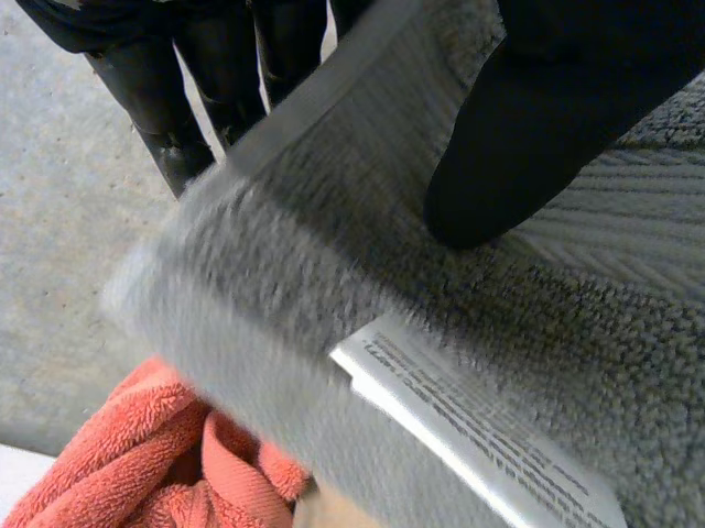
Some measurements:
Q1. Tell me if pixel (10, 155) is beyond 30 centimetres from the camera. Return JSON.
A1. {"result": true}

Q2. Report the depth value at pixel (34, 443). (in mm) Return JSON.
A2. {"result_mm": 512}

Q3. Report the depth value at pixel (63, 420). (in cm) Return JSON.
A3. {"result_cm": 51.8}

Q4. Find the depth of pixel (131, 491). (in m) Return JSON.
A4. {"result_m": 0.175}

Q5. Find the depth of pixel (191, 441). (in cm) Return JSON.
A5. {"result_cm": 19.9}

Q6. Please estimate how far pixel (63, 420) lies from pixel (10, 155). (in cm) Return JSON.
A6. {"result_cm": 31.3}

